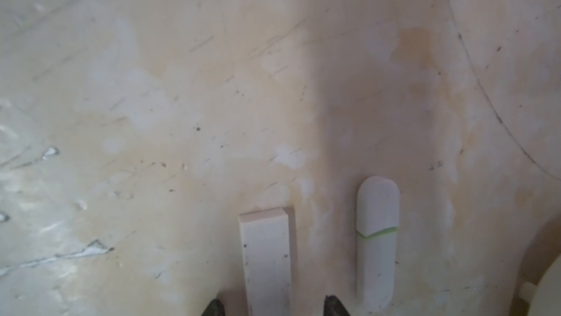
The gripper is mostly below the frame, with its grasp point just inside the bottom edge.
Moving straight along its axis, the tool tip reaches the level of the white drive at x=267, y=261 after 0.006 metres.
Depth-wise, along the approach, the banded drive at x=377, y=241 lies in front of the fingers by 0.019 metres.
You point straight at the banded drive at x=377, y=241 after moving 0.044 metres right and 0.017 metres up.
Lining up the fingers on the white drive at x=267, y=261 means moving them 0.003 metres left and 0.019 metres up.
